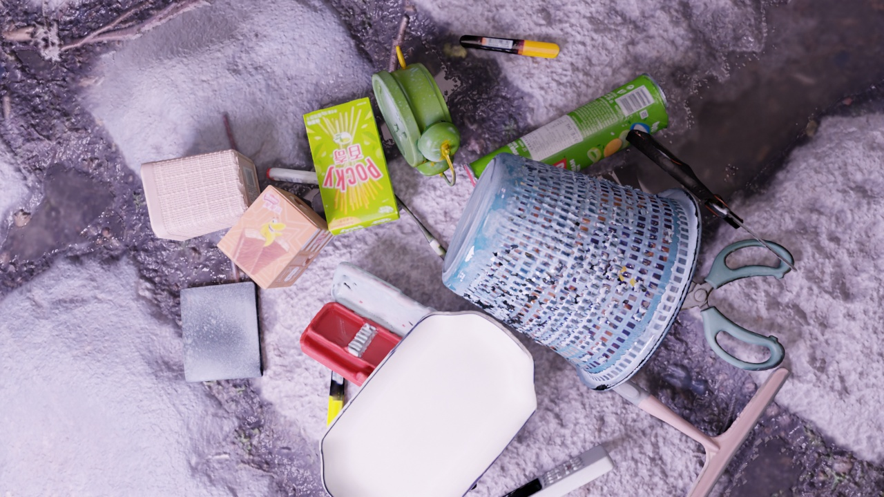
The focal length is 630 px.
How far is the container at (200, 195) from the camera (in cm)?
76.7
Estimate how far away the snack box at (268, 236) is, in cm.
75.5
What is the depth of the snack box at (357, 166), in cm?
77.1
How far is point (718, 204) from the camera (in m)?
0.66
